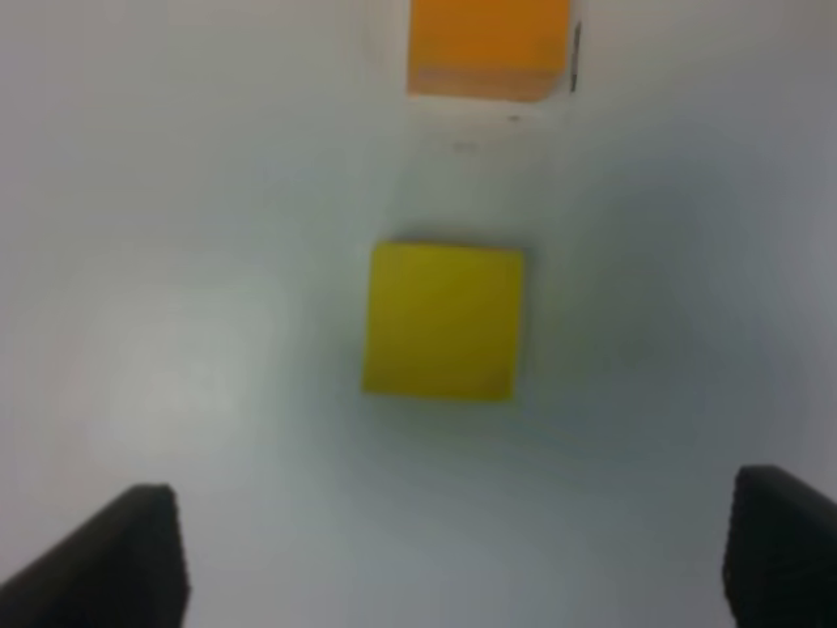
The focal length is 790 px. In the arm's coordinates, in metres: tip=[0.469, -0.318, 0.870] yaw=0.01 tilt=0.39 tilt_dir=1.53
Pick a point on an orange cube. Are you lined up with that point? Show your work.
Orange cube: pixel (491, 45)
Going straight down, the gripper lands at: (424, 418)
Error right in the image ≈ 0.017 m
Error up in the image ≈ 0.097 m
Image right, in the arm's axes = (cos(yaw), sin(yaw)) = (cos(0.01), sin(0.01)) = (1.000, 0.010)
Image up, in the arm's axes = (-sin(yaw), cos(yaw)) = (-0.010, 1.000)
Move = error right · image right + error up · image up = 0.017 · (1.000, 0.010) + 0.097 · (-0.010, 1.000) = (0.016, 0.097) m
Target = tip + move = (0.469, -0.318) + (0.016, 0.097) = (0.485, -0.221) m
Length of the move = √(0.016² + 0.097²) = 0.098 m
Lined up (within 0.02 m)? 0.098 ≥ 0.02, so no
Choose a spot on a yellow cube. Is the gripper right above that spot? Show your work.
Yellow cube: pixel (445, 321)
Going straight down, the gripper lands at: (424, 418)
Error right in the image ≈ 0.005 m
Error up in the image ≈ 0.029 m
Image right, in the arm's axes = (cos(yaw), sin(yaw)) = (cos(0.01), sin(0.01)) = (1.000, 0.010)
Image up, in the arm's axes = (-sin(yaw), cos(yaw)) = (-0.010, 1.000)
Move = error right · image right + error up · image up = 0.005 · (1.000, 0.010) + 0.029 · (-0.010, 1.000) = (0.005, 0.029) m
Target = tip + move = (0.469, -0.318) + (0.005, 0.029) = (0.474, -0.289) m
Length of the move = √(0.005² + 0.029²) = 0.029 m
Lined up (within 0.02 m)? 0.029 ≥ 0.02, so no
